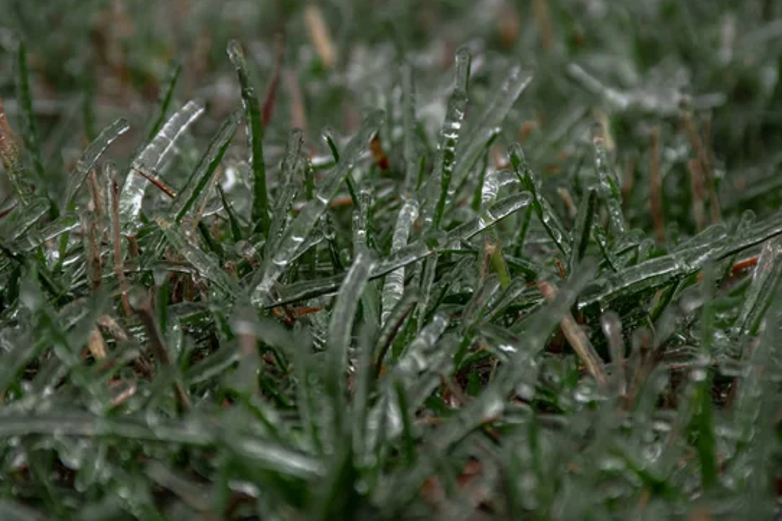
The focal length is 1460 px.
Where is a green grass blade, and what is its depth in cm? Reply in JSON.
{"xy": [253, 139], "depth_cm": 31.9}
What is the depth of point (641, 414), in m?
0.270
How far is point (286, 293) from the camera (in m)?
0.303
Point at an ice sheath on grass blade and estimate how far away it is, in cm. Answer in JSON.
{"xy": [313, 211], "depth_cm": 30.0}
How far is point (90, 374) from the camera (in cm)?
27.7
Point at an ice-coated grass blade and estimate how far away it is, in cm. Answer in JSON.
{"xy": [407, 253], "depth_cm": 30.1}
